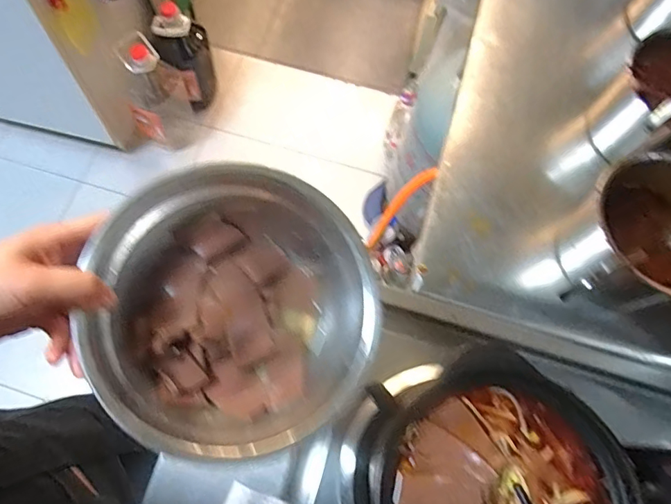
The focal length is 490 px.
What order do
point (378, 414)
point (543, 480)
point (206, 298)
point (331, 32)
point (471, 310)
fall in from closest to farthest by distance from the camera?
point (206, 298) → point (543, 480) → point (378, 414) → point (471, 310) → point (331, 32)

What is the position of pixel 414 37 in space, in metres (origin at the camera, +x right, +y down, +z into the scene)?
(0.271, -0.749, 1.739)

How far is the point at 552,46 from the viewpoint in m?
0.782

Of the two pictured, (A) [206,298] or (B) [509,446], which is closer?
(A) [206,298]

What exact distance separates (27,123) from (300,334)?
1397 millimetres

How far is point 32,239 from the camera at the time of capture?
283 millimetres

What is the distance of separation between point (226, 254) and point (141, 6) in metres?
1.081

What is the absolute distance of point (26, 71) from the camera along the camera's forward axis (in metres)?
1.201

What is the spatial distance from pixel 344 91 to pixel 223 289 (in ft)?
4.625

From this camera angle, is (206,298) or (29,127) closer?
(206,298)

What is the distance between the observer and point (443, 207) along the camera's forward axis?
23.39 inches

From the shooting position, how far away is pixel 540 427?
41.0 cm

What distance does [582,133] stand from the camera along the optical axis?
69.9 centimetres

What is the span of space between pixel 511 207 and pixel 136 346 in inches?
18.98

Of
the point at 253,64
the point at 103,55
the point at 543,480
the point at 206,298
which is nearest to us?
the point at 206,298

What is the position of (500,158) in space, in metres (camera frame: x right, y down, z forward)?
(0.202, -0.115, 0.620)

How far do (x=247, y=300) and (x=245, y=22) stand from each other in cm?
165.2

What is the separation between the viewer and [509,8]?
0.740 metres

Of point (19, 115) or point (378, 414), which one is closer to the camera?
point (378, 414)

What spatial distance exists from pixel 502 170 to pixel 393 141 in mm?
796

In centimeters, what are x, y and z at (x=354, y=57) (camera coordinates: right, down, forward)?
(6.8, -73.2, 185.2)

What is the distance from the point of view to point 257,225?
37.1cm

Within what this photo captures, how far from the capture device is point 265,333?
0.363m
